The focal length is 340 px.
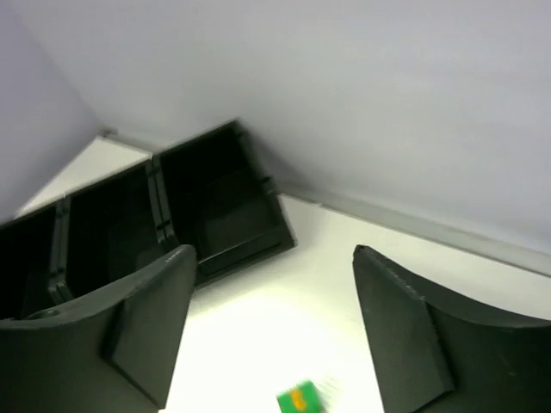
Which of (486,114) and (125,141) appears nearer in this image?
(486,114)

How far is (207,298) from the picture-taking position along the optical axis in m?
0.380

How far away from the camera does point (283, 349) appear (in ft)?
1.070

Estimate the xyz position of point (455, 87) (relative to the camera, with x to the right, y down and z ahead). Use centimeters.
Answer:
(13.7, -8.8, 25.2)

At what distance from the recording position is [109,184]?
42.8 cm

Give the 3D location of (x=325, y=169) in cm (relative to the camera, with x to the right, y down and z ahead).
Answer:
(6.4, -4.3, 41.6)

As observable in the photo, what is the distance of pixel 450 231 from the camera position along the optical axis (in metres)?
0.365

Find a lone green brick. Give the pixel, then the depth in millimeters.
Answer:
(299, 399), 270 millimeters

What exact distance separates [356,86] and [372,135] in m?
0.056

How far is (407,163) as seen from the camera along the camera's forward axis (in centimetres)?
33.6

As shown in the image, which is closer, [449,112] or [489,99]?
[489,99]

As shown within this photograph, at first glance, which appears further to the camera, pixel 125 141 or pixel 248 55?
pixel 125 141

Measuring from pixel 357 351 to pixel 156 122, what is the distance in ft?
1.488

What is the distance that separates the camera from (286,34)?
29.4 centimetres

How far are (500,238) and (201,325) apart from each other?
1.060ft

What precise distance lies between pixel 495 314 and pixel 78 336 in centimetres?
8.5

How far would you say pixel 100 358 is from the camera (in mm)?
72

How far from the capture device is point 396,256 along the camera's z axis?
355 millimetres
